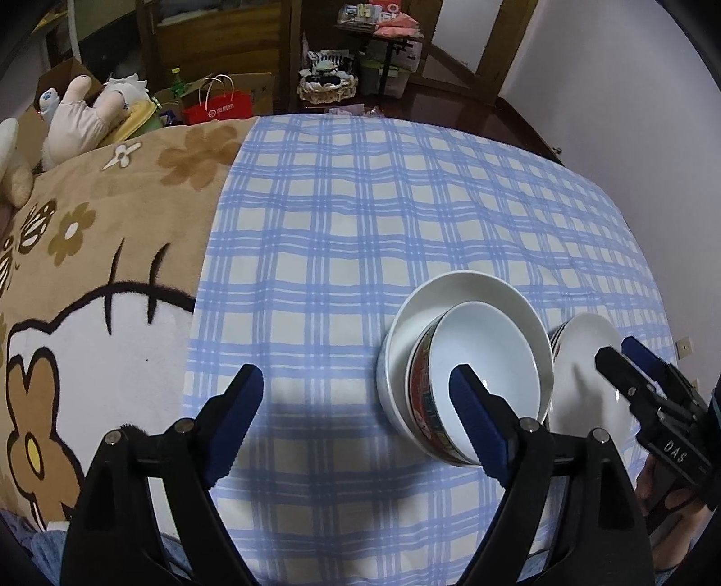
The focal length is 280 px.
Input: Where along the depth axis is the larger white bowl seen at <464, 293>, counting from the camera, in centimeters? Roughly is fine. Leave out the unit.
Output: 21
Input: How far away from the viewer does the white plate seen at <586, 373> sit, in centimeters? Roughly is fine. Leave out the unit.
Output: 23
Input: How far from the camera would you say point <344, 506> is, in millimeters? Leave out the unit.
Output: 173
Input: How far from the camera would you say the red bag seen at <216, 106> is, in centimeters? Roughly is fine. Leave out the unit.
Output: 67
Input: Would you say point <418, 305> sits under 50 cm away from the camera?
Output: Yes.
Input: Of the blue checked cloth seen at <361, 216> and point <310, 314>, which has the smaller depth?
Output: point <310, 314>
